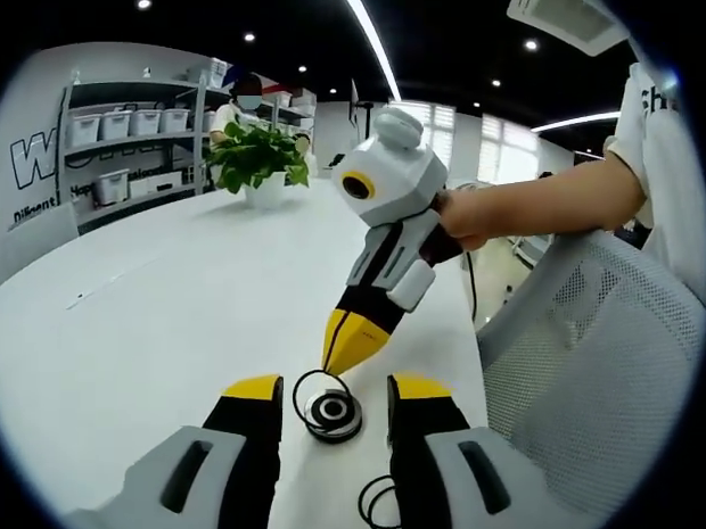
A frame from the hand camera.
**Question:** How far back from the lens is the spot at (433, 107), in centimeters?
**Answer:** 466.6 centimeters

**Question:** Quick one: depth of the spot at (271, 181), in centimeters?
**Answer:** 72.4 centimeters

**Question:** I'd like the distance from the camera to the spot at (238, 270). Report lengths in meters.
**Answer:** 0.361 meters

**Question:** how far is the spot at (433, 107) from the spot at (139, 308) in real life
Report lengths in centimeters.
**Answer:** 627.5 centimeters

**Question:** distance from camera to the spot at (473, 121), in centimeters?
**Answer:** 451.3 centimeters

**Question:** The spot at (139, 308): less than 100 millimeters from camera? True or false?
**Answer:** False

